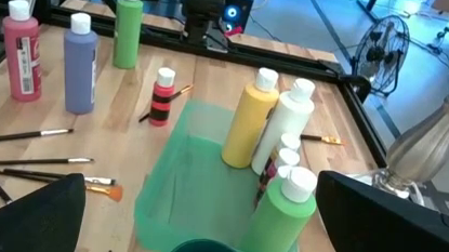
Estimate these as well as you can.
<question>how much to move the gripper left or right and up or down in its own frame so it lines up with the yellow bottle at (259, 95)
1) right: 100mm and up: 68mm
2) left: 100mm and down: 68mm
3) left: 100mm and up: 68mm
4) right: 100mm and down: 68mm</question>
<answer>4</answer>
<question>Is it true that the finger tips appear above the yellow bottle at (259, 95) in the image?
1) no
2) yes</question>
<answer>1</answer>
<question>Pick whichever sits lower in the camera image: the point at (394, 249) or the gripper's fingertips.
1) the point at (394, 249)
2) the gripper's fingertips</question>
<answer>1</answer>
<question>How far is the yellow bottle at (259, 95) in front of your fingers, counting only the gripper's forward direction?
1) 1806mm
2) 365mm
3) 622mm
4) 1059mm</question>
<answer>2</answer>
